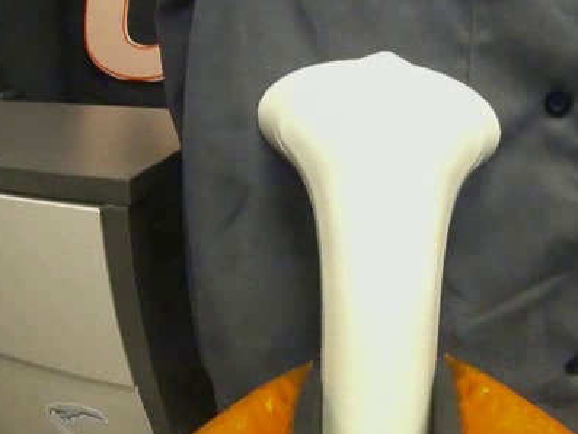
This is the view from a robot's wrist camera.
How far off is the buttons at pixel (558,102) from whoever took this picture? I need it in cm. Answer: The camera is 21.5 centimetres from the buttons at pixel (558,102).
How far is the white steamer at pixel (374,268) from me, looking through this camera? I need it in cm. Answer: 13.5 centimetres, roughly.
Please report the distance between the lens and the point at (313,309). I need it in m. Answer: The point at (313,309) sits about 0.254 metres away.
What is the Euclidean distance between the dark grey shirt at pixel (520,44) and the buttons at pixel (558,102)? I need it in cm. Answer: ~4.1 centimetres
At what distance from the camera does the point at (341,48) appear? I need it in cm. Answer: It's roughly 23.1 centimetres from the lens.
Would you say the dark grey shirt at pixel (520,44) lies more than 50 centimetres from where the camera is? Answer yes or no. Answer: No
